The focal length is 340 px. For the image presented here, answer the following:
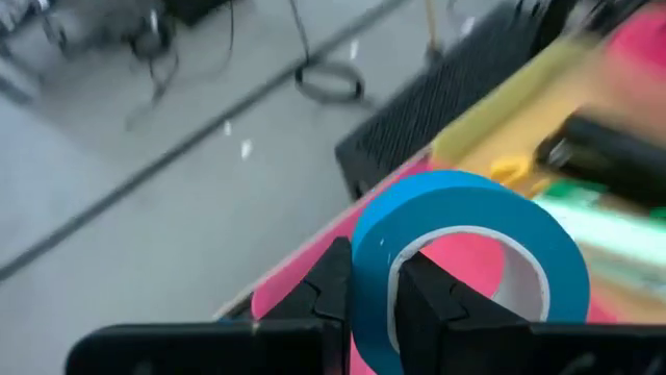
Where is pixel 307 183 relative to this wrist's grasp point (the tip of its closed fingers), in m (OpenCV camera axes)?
(-0.129, -0.050, 1.313)

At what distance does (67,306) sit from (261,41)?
1.643 meters

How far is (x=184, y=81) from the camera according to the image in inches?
76.11

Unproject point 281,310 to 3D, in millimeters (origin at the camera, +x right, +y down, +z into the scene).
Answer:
(-10, 22, 62)

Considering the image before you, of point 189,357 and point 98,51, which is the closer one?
point 189,357

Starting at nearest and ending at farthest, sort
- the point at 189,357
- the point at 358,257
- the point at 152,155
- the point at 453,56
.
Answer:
1. the point at 189,357
2. the point at 358,257
3. the point at 453,56
4. the point at 152,155

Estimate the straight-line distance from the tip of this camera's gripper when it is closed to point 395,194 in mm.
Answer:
26

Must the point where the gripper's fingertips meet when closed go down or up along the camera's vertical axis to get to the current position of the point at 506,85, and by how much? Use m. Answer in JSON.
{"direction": "up", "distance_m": 0.115}

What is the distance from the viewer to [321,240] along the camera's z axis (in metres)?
0.265

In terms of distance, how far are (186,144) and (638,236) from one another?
5.773 feet

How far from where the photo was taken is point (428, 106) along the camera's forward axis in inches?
32.76

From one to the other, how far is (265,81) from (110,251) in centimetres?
109.8

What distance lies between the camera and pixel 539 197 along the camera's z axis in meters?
0.282

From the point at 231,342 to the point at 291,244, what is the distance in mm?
1288

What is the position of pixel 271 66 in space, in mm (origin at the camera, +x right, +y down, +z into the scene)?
(-357, -691, 1857)

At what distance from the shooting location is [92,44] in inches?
89.72

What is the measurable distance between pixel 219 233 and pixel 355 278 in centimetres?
140.1

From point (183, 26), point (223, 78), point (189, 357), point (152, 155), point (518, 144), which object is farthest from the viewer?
point (183, 26)

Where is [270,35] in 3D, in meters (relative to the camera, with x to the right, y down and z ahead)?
(-0.391, -0.925, 1.999)

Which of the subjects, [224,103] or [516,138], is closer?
[516,138]

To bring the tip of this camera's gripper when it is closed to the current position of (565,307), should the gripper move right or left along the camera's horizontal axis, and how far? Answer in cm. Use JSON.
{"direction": "right", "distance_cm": 5.3}

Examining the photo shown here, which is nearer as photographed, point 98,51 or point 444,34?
point 444,34

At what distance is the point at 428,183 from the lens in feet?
0.295

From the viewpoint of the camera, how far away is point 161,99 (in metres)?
1.894

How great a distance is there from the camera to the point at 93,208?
5.264ft

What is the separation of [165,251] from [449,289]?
1.541m

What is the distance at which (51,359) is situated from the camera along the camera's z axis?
1.286 meters
